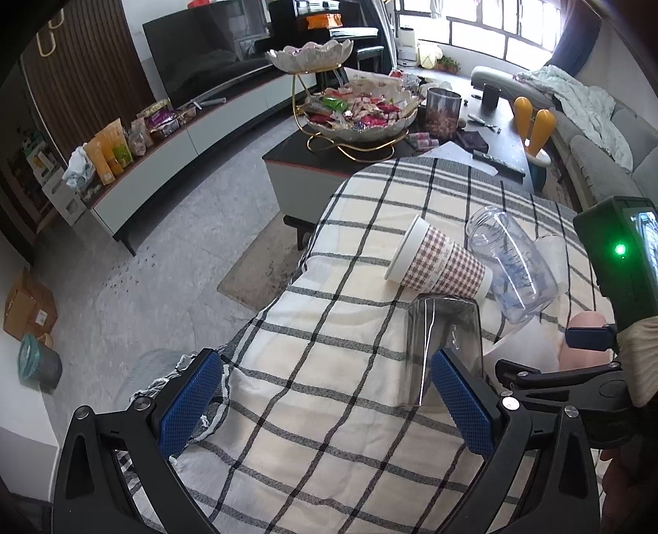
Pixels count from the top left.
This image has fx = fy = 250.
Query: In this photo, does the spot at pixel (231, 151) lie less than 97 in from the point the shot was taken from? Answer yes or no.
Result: yes
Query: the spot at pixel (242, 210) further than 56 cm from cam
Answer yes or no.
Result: yes
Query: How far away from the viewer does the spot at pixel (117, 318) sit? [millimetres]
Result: 866 mm
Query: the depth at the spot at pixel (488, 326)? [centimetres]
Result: 21.7 cm
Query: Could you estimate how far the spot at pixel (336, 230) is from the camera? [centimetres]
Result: 30.7 cm
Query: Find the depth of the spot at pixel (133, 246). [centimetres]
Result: 111.7 cm
